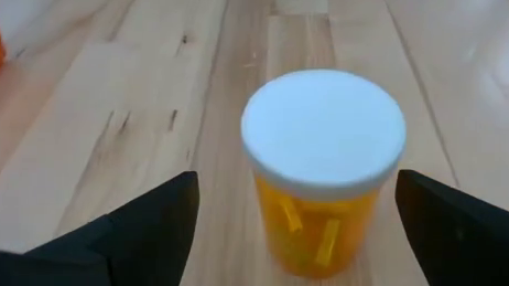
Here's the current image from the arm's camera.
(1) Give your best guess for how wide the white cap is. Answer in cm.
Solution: 4.2
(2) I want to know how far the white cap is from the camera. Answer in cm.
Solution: 9.2
